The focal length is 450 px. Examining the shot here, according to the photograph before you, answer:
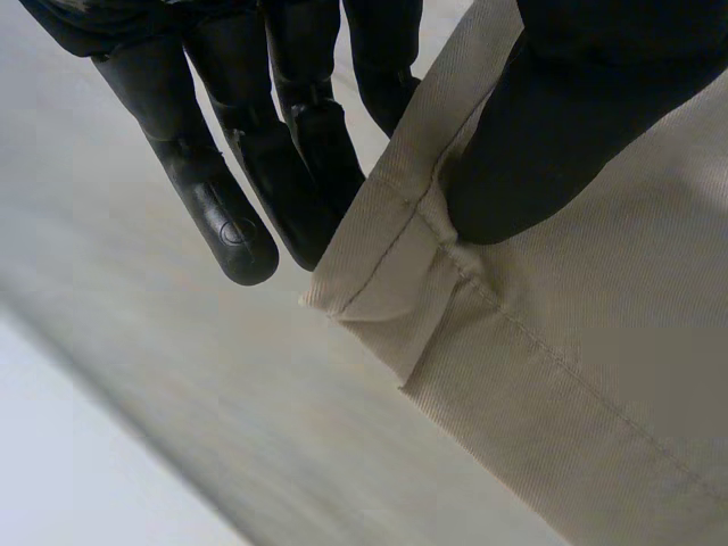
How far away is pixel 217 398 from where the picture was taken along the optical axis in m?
0.594

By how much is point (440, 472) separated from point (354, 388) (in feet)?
0.481

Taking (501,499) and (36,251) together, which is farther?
(36,251)

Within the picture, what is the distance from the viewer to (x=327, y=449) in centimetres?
56.7

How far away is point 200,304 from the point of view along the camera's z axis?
60.8 centimetres

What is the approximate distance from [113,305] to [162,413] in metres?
0.167

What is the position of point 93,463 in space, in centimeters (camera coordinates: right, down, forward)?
(-37.4, 25.8, 61.0)

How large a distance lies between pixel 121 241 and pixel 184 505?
37.0cm

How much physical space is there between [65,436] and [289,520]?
1.106 ft

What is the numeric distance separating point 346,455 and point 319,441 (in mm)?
39

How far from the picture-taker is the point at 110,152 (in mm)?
641

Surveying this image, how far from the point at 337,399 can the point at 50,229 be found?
48.7 cm

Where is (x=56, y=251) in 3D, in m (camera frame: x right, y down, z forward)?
(-0.449, -0.036, 0.643)

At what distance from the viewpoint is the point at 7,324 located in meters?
0.642

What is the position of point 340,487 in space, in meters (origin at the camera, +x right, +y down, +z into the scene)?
(-0.031, 0.266, 0.561)

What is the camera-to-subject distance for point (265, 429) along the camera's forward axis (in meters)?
0.581

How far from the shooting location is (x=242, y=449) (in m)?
0.583

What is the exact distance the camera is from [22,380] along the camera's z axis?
2.082 ft

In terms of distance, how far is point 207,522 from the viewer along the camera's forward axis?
1.890 feet

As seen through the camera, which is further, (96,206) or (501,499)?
(96,206)
